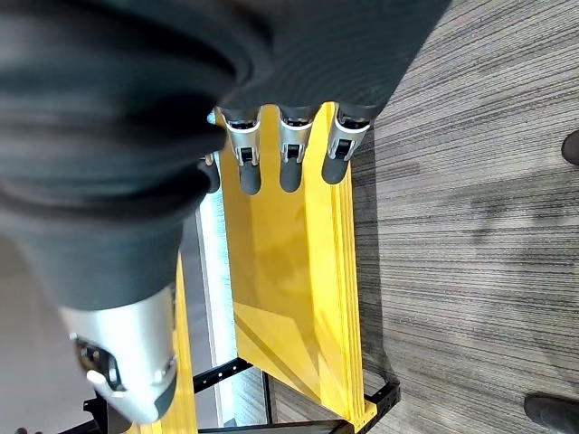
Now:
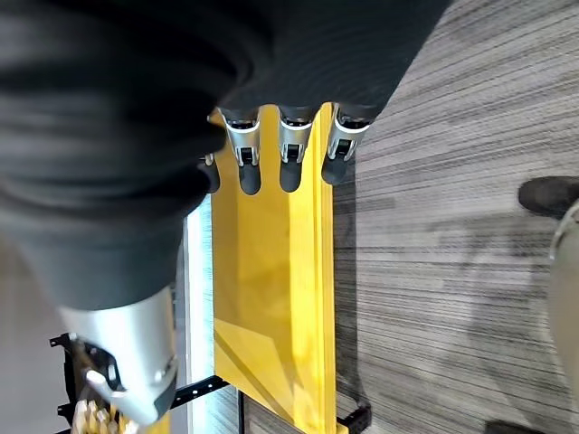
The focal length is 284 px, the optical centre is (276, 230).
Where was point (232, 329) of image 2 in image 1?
[252, 312]
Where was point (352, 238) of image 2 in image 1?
[372, 211]
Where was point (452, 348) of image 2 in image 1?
[487, 320]
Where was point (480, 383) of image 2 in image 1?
[519, 355]
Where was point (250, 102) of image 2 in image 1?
on the gripper
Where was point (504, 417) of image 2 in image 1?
[546, 388]
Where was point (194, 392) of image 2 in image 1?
[220, 375]
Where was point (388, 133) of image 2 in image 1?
[410, 91]
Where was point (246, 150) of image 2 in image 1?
on the gripper
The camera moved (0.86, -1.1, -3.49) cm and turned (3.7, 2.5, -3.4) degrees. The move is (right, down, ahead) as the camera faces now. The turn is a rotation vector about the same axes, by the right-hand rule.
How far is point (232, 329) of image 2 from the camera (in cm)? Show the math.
Match in image 1: (252, 312)
Lens distortion: small
Without the rotation = (252, 312) rotated by (-3.7, -2.5, 3.4) degrees = (233, 331)
Shift in y = 331 − 329 = 2 px, too small to triangulate
Depth by eye ≈ 81.1 cm
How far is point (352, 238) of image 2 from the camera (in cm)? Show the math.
Match in image 1: (372, 211)
Lens distortion: small
Without the rotation = (372, 211) rotated by (-3.7, -2.5, 3.4) degrees = (359, 235)
Shift in x = 359 − 352 = 7 px, too small to triangulate
Depth by eye ≈ 76.3 cm
